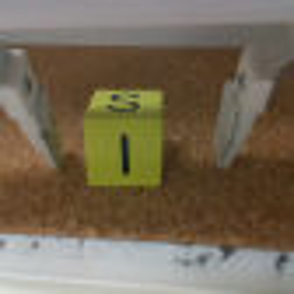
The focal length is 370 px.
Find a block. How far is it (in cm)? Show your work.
Location: (124, 141)
Edge pixels: (85, 138), (162, 138)
Apparent span = 162 - 85 = 77 px
True span ≈ 3.2 cm
Distance = focal length * true span / apparent span = 370 * 3.2 / 77 = 15.4 cm
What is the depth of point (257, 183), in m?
0.168
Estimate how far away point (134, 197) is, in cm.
15.9
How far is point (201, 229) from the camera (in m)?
0.141
